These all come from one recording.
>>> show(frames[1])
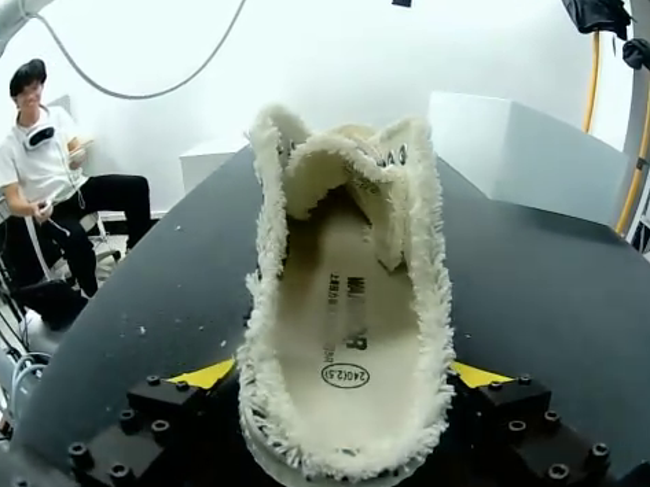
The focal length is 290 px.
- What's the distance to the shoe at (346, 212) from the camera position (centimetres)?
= 18.7
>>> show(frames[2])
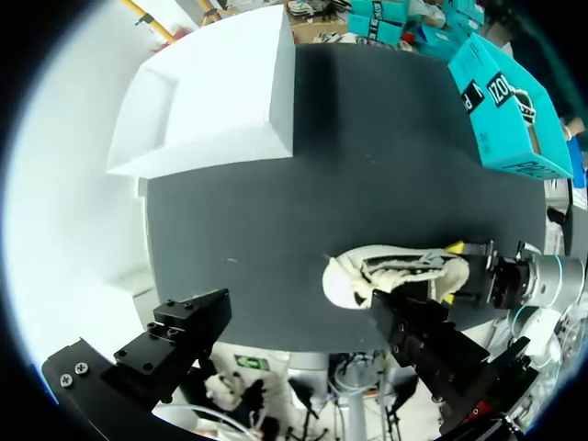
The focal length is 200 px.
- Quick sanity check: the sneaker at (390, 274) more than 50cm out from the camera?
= no
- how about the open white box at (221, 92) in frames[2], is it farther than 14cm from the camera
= yes
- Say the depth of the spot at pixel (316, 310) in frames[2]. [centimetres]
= 33.7
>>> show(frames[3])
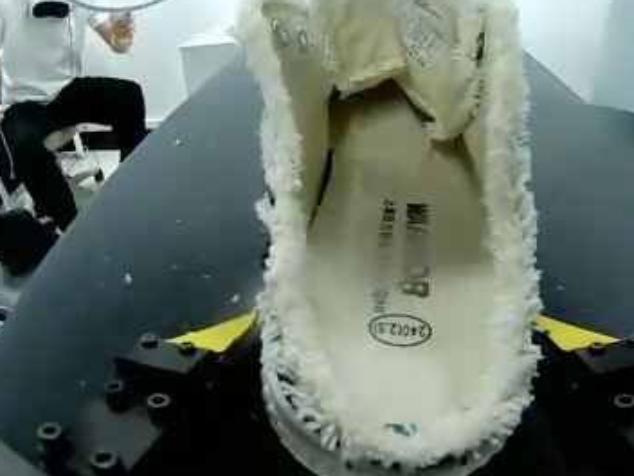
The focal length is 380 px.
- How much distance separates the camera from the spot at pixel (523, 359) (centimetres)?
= 6.7
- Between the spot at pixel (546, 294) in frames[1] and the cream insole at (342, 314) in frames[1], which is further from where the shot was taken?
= spot at pixel (546, 294) in frames[1]
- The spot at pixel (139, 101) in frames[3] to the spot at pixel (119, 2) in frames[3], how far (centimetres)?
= 72.4
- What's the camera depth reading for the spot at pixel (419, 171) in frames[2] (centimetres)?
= 29.2
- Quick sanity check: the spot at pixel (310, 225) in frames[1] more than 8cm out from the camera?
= yes
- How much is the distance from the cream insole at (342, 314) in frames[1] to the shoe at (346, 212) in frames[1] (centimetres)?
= 8.0
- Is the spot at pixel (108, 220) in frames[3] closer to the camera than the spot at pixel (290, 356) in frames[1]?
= no
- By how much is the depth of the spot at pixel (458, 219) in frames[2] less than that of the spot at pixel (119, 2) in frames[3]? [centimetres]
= 114.1
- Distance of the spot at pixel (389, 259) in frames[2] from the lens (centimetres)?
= 27.0
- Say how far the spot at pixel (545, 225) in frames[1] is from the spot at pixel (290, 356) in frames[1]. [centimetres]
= 35.3
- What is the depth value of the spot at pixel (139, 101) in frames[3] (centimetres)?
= 124.8
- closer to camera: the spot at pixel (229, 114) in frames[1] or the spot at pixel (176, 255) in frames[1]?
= spot at pixel (176, 255) in frames[1]
